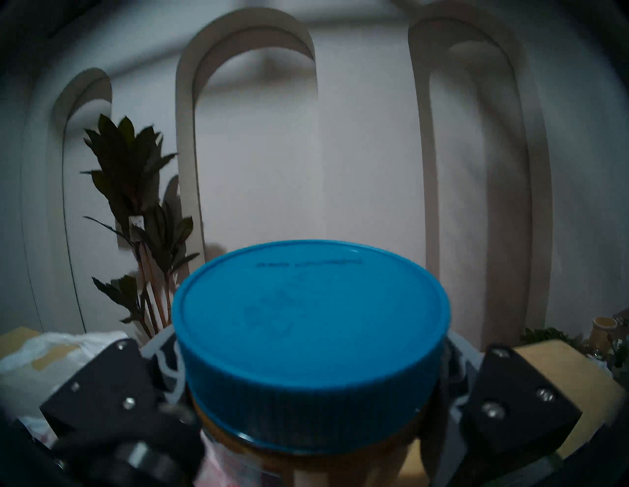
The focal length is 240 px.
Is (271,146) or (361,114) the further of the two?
(271,146)

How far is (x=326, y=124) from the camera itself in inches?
46.39

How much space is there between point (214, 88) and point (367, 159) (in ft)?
3.508

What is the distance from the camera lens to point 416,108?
1.128 m

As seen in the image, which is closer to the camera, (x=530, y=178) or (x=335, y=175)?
(x=335, y=175)

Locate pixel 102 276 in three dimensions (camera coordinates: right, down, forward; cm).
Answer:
(-159.6, 25.7, 160.8)

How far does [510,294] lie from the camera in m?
1.371

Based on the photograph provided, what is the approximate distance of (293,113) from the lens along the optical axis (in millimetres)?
1366

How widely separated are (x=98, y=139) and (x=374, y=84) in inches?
53.77

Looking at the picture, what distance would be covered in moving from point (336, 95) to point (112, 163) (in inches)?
44.83

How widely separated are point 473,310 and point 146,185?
6.704ft

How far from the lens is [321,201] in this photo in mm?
1411

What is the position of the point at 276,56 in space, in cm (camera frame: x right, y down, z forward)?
(-21.4, -113.8, 133.2)

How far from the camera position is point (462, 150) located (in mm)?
1313

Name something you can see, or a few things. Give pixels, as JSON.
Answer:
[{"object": "blue lid", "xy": [311, 337]}]

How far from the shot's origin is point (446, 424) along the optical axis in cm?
4.8

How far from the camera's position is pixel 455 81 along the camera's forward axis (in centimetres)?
126.7

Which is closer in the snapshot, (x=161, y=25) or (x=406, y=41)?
(x=406, y=41)
